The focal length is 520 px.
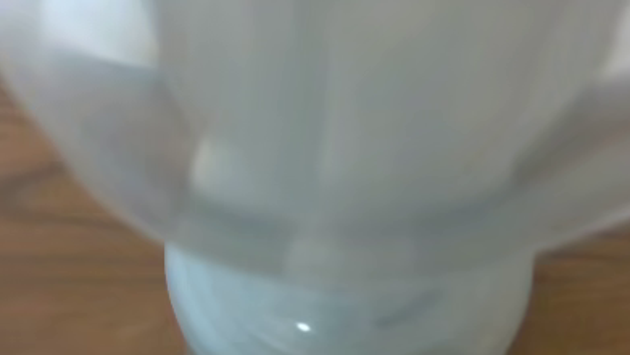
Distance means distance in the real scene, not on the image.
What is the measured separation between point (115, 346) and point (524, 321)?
20.8 cm

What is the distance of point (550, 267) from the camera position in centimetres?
28.0

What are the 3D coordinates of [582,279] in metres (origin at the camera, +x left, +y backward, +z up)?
(-0.147, -0.277, -0.056)

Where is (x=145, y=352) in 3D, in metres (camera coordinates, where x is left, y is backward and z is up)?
(0.083, -0.258, -0.086)

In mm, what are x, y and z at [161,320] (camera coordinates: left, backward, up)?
(77, -265, -72)

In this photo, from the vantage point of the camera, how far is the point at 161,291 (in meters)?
0.273

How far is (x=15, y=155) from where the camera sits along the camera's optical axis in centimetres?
31.0

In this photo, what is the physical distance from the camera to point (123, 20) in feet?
1.090

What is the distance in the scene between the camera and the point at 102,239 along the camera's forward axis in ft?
0.939

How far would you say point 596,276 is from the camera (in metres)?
0.278

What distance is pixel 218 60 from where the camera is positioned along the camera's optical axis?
0.318m

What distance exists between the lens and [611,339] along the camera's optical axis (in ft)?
0.859

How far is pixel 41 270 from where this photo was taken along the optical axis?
0.911 ft
